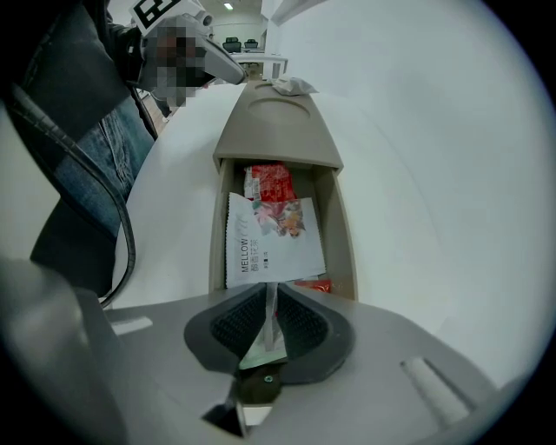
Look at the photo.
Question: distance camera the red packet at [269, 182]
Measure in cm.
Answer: Approximately 14cm.

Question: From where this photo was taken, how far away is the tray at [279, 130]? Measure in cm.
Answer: Around 12cm.

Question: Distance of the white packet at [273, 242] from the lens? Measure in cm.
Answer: Around 12cm.

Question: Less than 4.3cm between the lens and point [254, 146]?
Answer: Nope.

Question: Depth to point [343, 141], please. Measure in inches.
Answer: I'd say 9in.

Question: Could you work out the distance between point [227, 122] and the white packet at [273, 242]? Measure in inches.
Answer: Approximately 5in.

